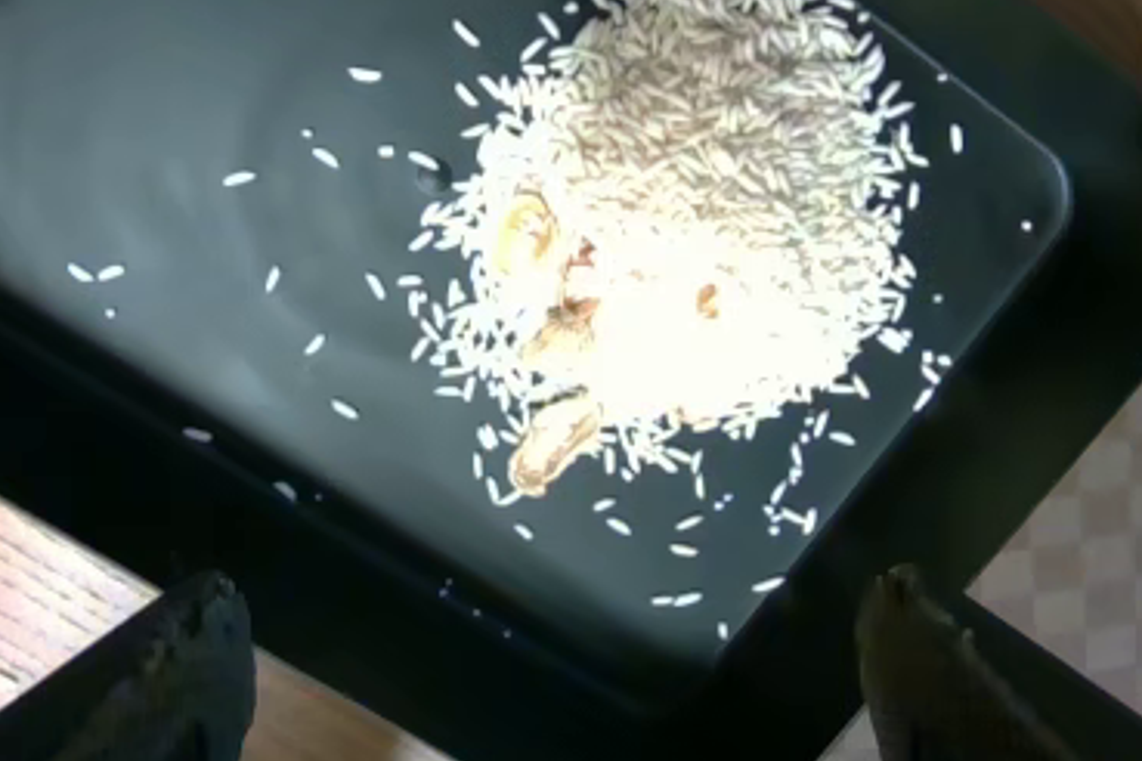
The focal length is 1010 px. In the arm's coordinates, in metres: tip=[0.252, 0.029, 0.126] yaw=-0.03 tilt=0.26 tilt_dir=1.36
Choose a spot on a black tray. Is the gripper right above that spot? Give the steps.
Black tray: at (635, 728)
Where the gripper would land: (516, 303)
Offset right in the picture ≈ 0.030 m
Offset up in the picture ≈ -0.108 m
Picture right, in the arm's axes = (cos(yaw), sin(yaw)) = (cos(-0.03), sin(-0.03)) = (1.000, -0.030)
Picture up, in the arm's axes = (-sin(yaw), cos(yaw)) = (0.030, 1.000)
Move = offset right × picture right + offset up × picture up = 0.030 × (1.000, -0.030) + (-0.108) × (0.030, 1.000) = (0.027, -0.109) m
New position = tip + move = (0.252, 0.029) + (0.027, -0.109) = (0.279, -0.080) m
Distance to move = √(0.027² + (-0.109)²) = 0.112 m
Lined up (within 0.02 m)? 0.112 ≥ 0.02, so no
